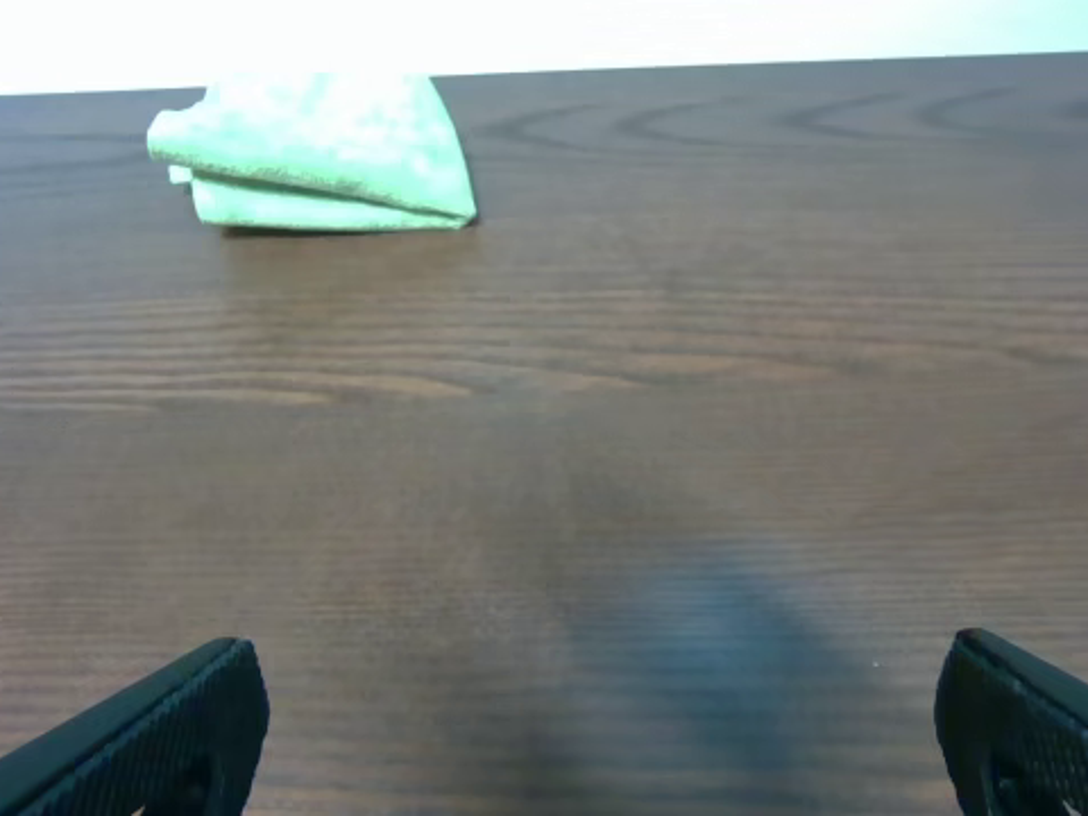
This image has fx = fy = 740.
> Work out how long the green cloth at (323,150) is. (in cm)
15.2 cm or so.
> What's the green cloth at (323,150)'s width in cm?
I'd estimate 8.1 cm.
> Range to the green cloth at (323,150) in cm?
Roughly 37.9 cm.
